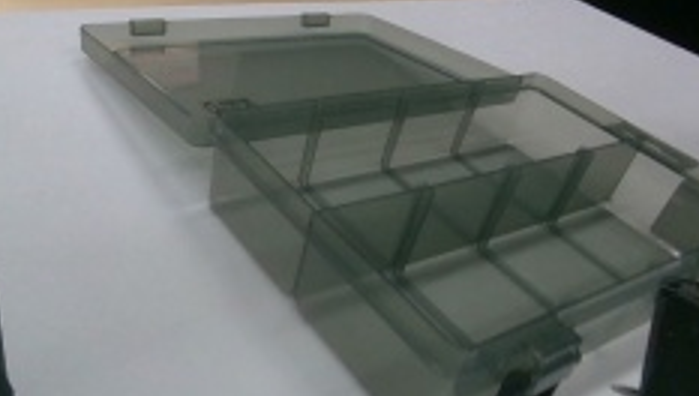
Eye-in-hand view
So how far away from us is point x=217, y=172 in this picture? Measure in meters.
Close to 0.245 meters.
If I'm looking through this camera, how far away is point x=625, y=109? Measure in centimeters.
46.4 centimeters or so.
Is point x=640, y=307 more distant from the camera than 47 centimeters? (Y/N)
N
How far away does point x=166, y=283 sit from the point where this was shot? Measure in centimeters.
Close to 21.7 centimeters.
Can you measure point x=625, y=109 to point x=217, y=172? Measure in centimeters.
Approximately 32.0 centimeters.
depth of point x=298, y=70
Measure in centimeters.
I'd say 39.3 centimeters.
